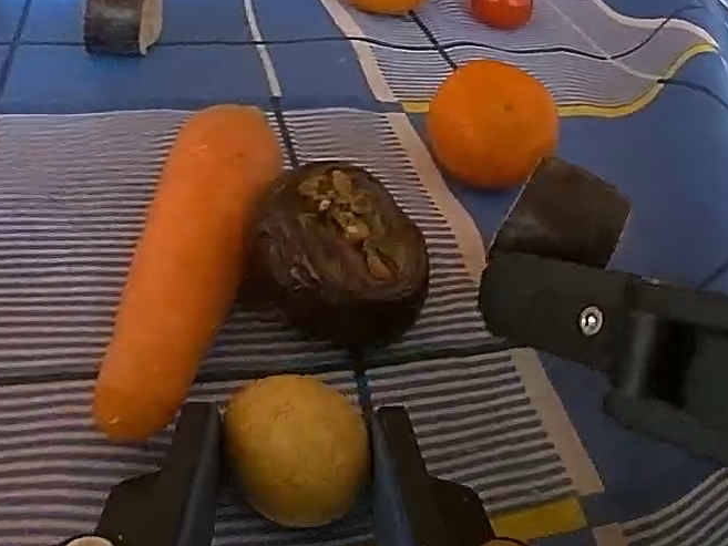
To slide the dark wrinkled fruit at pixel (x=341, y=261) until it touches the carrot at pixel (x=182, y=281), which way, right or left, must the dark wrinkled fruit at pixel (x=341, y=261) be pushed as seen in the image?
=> left
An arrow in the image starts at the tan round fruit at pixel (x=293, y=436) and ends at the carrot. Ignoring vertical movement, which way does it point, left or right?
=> left
